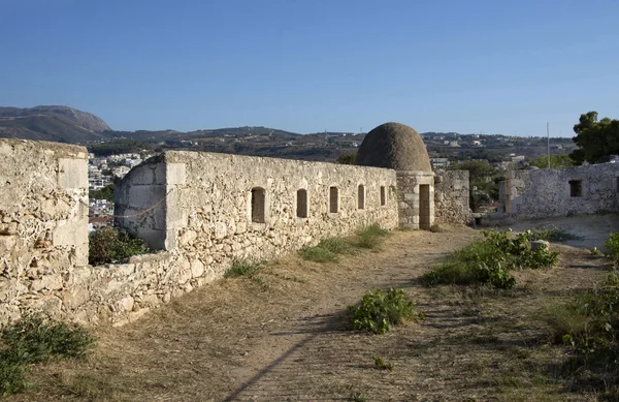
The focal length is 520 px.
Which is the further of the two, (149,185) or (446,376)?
(149,185)

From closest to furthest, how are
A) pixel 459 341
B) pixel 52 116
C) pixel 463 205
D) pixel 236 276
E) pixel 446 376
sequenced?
pixel 446 376 < pixel 459 341 < pixel 236 276 < pixel 463 205 < pixel 52 116

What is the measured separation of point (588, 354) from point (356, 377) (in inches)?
78.4

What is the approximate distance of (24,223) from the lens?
15.3ft

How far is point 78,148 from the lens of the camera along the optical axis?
5.32m

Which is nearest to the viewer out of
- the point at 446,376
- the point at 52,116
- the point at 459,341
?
the point at 446,376

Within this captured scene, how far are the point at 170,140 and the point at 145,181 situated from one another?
104 feet

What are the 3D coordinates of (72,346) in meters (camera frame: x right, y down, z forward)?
(-2.08, 1.28, 4.53)

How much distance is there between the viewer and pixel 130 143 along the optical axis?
2395cm

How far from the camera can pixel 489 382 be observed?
13.3 ft

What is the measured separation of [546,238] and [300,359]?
10887 mm

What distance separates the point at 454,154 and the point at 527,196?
35.4m

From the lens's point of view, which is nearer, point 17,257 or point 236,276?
point 17,257

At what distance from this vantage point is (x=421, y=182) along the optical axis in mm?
16766

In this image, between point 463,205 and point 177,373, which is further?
point 463,205

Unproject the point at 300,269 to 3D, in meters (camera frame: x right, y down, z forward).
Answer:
(-0.15, 1.19, 9.01)

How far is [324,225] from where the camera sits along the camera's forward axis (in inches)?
450

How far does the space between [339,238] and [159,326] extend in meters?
6.67

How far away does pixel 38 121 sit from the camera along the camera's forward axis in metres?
23.3

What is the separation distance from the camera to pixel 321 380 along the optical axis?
170 inches

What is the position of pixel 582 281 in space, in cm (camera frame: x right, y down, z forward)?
(413, 122, 780)

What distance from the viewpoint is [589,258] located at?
1034 centimetres

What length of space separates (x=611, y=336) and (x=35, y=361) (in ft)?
16.6
